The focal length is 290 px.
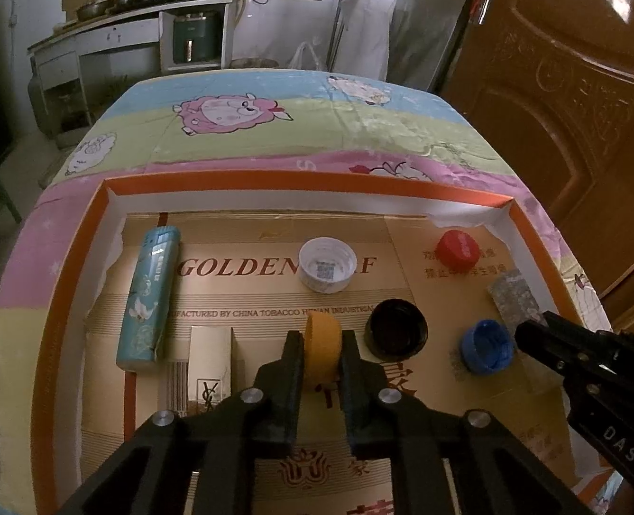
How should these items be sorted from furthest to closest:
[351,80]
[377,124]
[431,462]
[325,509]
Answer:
[351,80], [377,124], [325,509], [431,462]

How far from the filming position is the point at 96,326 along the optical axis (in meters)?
0.12

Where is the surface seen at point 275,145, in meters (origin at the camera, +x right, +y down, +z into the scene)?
(-0.037, -0.098, 0.239)

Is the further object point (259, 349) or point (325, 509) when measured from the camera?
point (259, 349)

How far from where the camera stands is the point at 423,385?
12.6 cm

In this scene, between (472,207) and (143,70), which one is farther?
(143,70)

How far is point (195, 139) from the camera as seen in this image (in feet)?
0.77

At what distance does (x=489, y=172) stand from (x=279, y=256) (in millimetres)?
277

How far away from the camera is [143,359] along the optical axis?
10.2 cm

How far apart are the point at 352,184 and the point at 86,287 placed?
167 mm

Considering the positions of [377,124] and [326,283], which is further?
[377,124]

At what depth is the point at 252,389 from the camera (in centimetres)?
7.8

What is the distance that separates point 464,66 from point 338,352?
1037mm

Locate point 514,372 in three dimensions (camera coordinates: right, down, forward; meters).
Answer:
(0.118, 0.069, 0.135)

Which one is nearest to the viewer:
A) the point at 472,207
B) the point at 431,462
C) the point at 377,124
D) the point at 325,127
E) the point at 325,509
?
the point at 431,462

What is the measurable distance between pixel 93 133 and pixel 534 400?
1.515ft

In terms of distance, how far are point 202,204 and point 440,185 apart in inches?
6.15

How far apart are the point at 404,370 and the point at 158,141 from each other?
26.9 centimetres

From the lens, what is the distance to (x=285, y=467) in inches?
3.86

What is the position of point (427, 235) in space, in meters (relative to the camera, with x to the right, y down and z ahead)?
(0.076, -0.016, 0.193)

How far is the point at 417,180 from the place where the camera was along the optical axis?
17.8cm

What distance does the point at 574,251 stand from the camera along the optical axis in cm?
42.0

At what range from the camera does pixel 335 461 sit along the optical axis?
0.334ft
